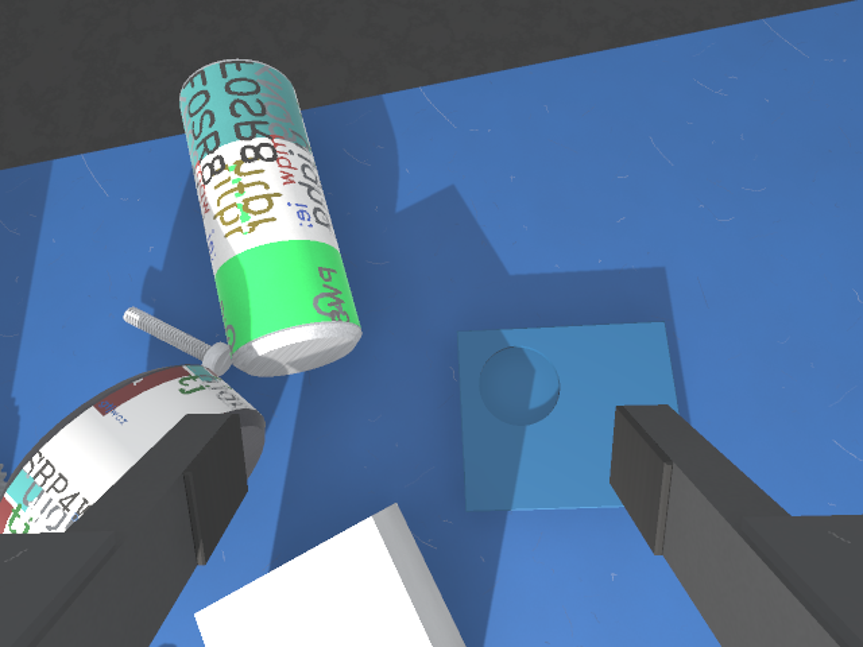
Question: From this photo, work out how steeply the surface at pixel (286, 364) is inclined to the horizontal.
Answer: 90 deg.

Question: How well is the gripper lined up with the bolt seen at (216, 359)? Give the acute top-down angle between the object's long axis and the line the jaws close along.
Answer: 27 deg.

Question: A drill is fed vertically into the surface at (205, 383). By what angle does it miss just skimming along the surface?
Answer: 16 deg.

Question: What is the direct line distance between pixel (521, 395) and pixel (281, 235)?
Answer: 11.8 cm.

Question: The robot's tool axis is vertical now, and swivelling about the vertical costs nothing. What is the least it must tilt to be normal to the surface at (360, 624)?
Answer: 0 deg.

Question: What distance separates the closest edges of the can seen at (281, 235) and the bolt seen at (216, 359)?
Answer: 1.2 cm.

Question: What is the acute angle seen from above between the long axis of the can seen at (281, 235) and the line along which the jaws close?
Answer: 74 deg.

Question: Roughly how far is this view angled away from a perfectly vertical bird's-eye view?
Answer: 16 deg.

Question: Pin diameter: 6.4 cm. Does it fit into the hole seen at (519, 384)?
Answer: No.

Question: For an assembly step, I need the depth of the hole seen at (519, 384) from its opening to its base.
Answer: 0.3 cm.

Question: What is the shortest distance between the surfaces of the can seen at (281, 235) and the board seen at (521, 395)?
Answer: 4.1 cm.

